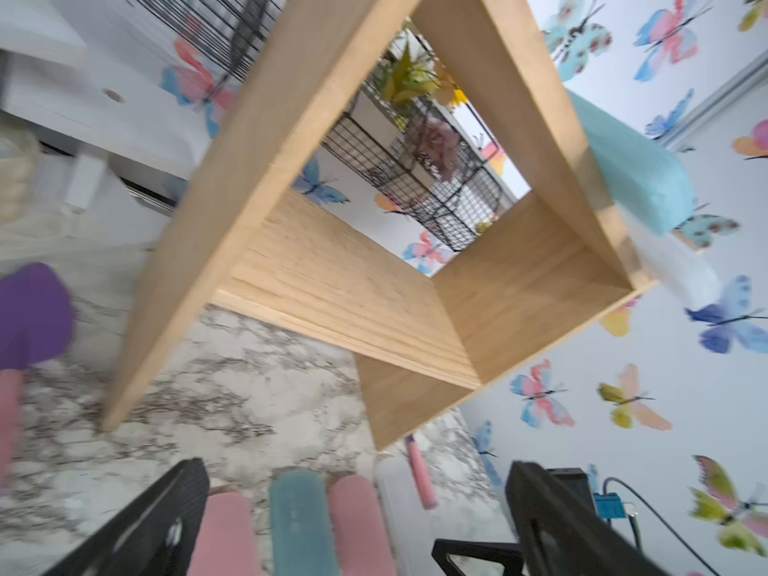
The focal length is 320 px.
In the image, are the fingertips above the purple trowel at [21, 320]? No.
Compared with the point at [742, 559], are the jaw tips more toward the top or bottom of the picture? The jaw tips are closer to the top edge than the point at [742, 559].
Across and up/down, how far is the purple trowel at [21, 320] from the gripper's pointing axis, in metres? Go 0.316 metres left and 0.070 metres down.
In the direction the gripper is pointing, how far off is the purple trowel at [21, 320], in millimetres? Something like 198 millimetres.
